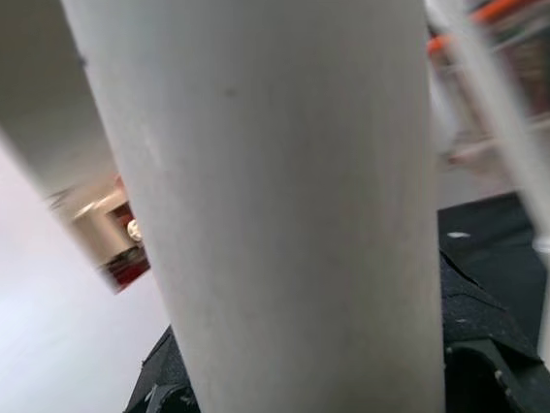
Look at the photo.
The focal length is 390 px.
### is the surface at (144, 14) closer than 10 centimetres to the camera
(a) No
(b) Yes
(b) Yes

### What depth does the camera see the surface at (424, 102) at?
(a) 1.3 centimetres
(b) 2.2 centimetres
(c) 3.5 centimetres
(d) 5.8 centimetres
(d) 5.8 centimetres

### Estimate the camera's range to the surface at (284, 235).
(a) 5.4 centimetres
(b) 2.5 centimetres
(a) 5.4 centimetres

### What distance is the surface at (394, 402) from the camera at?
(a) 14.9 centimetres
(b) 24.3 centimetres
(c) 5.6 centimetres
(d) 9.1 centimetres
(c) 5.6 centimetres

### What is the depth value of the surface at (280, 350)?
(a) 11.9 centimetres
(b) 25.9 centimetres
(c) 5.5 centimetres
(c) 5.5 centimetres

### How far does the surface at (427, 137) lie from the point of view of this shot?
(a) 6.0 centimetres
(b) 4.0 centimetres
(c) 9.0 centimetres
(a) 6.0 centimetres

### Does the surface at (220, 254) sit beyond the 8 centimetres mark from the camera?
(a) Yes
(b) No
(b) No

